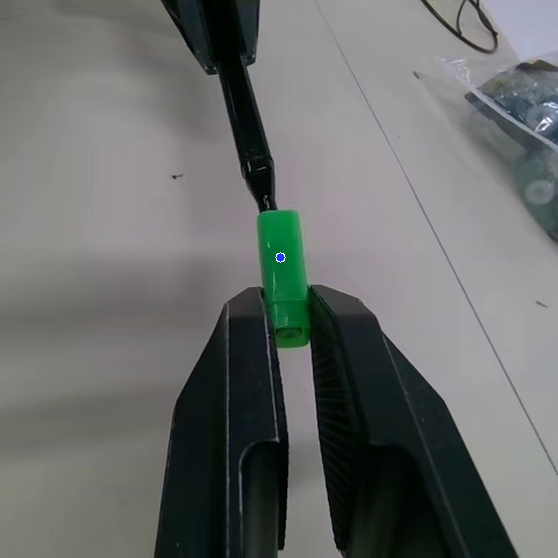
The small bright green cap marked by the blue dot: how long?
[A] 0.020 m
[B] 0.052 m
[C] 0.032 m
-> C
